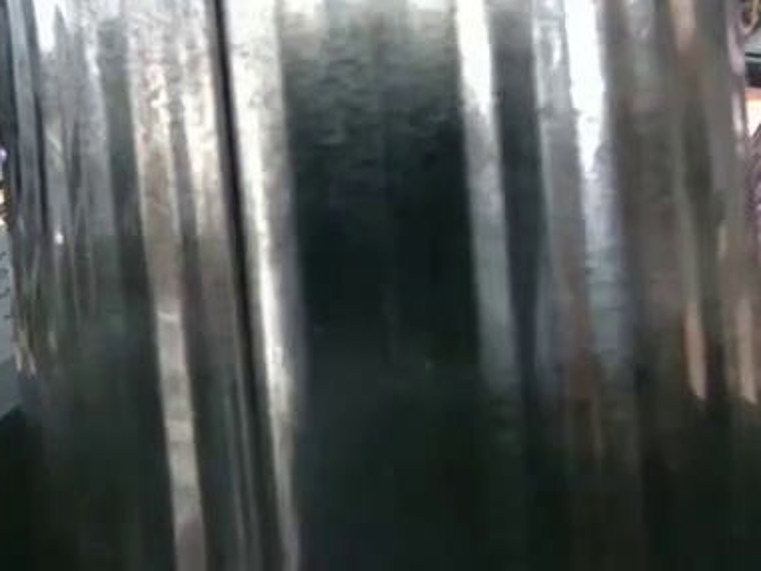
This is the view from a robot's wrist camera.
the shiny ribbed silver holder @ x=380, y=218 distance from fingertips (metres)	0.06
